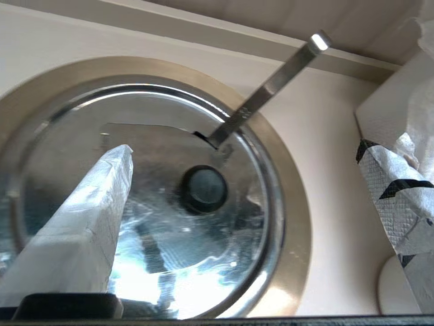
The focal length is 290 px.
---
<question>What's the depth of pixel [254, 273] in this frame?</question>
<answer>251 millimetres.</answer>
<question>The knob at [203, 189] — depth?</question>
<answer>253 millimetres.</answer>
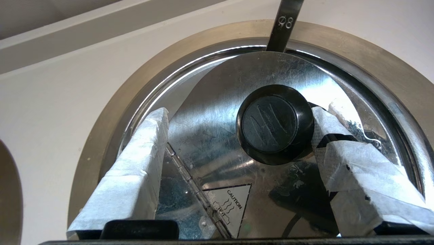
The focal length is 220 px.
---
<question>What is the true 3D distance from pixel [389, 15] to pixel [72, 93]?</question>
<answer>328 millimetres.</answer>
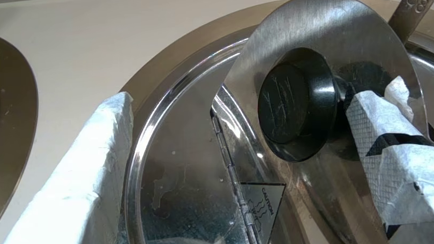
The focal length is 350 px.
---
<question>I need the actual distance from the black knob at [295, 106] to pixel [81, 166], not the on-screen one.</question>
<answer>80 millimetres.</answer>
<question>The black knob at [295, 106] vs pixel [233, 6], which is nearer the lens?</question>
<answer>The black knob at [295, 106].</answer>
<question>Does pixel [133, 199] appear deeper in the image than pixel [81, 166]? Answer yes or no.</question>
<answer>Yes.</answer>
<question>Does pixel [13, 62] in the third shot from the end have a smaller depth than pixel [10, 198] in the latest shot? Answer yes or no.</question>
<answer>No.</answer>
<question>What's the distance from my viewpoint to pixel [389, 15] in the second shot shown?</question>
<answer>208 millimetres.</answer>
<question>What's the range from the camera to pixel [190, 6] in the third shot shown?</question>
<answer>296 millimetres.</answer>
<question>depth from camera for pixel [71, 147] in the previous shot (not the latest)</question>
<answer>200 millimetres.</answer>
